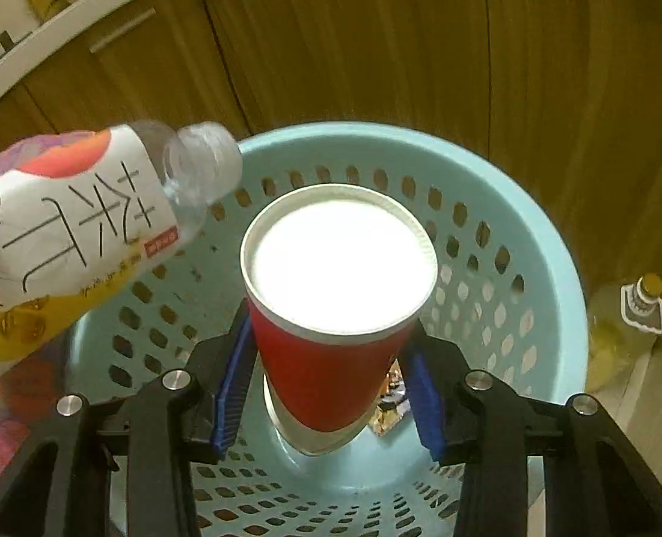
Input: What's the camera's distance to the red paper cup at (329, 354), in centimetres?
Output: 8.6 cm
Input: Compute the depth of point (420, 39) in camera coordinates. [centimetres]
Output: 45.9 cm
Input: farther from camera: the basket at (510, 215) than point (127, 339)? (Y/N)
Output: N
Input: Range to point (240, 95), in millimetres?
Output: 730 mm
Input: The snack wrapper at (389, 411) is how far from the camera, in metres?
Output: 0.275 m
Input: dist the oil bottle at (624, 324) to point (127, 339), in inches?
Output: 25.3 in
